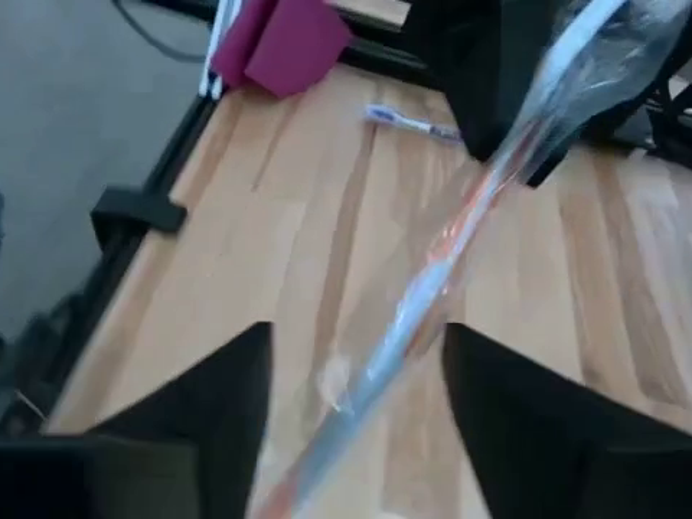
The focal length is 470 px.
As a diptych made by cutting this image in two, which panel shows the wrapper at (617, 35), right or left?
right

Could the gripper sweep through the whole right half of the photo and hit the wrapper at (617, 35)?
yes

